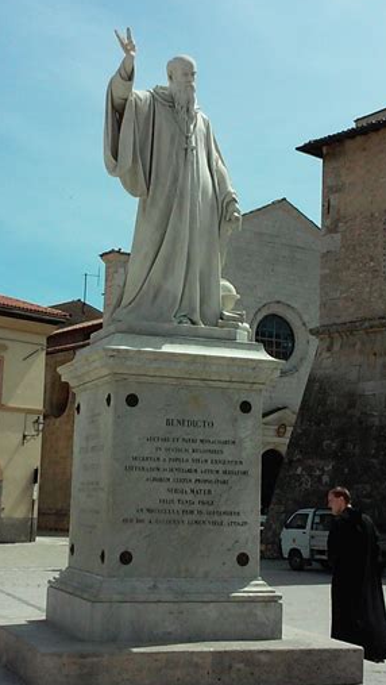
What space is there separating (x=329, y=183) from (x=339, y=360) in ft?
16.4

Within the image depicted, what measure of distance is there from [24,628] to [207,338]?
7.20ft

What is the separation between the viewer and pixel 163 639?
223 inches

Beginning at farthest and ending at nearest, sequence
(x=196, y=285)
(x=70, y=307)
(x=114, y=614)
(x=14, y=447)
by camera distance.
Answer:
(x=70, y=307)
(x=14, y=447)
(x=196, y=285)
(x=114, y=614)

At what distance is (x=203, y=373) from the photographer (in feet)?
20.1

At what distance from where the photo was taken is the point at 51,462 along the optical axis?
128 ft

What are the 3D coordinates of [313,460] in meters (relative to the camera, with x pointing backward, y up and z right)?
(-25.38, -3.05, 3.13)

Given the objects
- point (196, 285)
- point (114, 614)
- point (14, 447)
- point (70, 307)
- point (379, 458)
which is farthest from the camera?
point (70, 307)

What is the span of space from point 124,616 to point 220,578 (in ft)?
2.17

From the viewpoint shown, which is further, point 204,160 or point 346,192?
point 346,192

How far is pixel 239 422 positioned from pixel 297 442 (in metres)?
20.2

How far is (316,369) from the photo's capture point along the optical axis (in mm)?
26520

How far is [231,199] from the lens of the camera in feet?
23.3

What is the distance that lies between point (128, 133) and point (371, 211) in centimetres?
1955

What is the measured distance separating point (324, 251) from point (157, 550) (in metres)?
21.4

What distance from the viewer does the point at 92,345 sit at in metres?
6.56

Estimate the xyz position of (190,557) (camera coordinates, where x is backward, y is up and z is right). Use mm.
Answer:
(-5940, -1304, -12)

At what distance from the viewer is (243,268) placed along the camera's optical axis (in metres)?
36.8

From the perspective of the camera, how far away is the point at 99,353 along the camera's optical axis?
6.13 metres

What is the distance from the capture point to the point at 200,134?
7060 millimetres

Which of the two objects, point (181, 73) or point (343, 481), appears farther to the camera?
point (343, 481)

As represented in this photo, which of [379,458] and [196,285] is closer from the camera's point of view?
[196,285]

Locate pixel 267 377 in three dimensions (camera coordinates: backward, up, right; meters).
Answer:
(-6.33, -0.23, 0.49)
